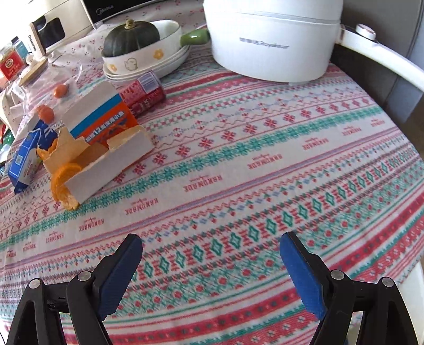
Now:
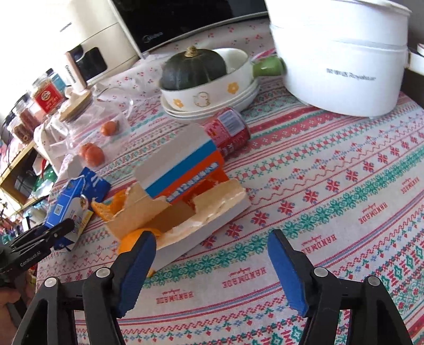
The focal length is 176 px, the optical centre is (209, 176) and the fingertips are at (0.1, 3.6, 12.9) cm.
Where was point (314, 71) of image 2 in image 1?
[234, 41]
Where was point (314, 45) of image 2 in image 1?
[234, 18]
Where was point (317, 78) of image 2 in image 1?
[237, 46]
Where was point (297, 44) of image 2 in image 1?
[218, 17]
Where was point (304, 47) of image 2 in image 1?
[225, 19]
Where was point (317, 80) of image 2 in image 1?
[237, 48]
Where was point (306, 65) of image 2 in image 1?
[227, 36]
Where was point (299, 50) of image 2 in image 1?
[220, 22]
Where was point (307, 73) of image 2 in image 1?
[228, 43]
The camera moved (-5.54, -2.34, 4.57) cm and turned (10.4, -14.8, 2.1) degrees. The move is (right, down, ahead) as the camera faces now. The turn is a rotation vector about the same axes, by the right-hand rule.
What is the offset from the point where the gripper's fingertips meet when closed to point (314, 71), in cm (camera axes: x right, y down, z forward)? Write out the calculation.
Match in image 1: (234, 41)
Lens distortion: too large to triangulate
Estimated depth ≈ 16.8 cm
Right of the camera ≈ 13.5 cm
Down from the camera ≈ -13.5 cm
Offset = (right, down, depth) - fingertips = (13.5, -13.5, 16.8) - (0.1, 3.6, 12.9) = (13.4, -17.1, 3.9) cm
Between the fingers? no
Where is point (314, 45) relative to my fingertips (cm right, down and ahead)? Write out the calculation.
Match in image 1: (234, 18)
Lens distortion: too large to triangulate
Estimated depth ≈ 13.7 cm
Right of the camera ≈ 12.5 cm
Down from the camera ≈ -15.4 cm
Offset = (right, down, depth) - fingertips = (12.5, -15.4, 13.7) - (0.1, 3.6, 12.9) = (12.4, -19.0, 0.8) cm
Between the fingers? no
